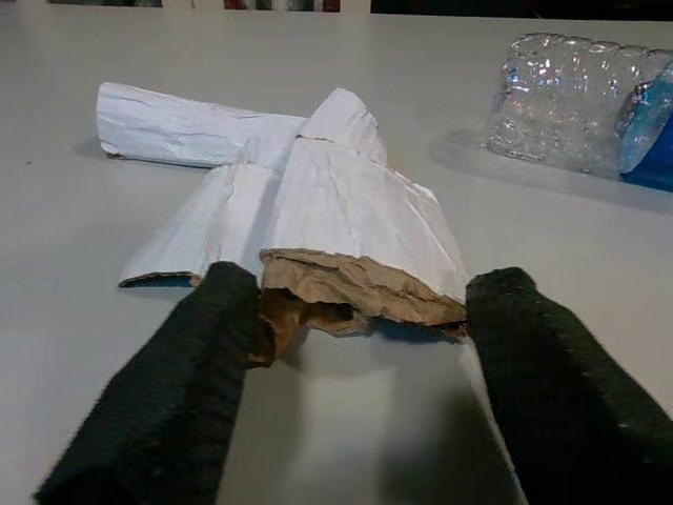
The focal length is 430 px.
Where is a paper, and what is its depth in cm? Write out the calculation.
Position in the image: (145, 125)
Opposite edges: (190, 165), (202, 102)
Size in pixels = sqrt((202 - 190)^2 + (165 - 102)^2) = 64 px
Actual size: about 2.9 cm
Distance = focal length * actual size / size in pixels = 430 * 2.9 / 64 = 19.5 cm
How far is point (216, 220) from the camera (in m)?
0.138
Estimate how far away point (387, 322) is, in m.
0.123
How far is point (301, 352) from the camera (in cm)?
11.4
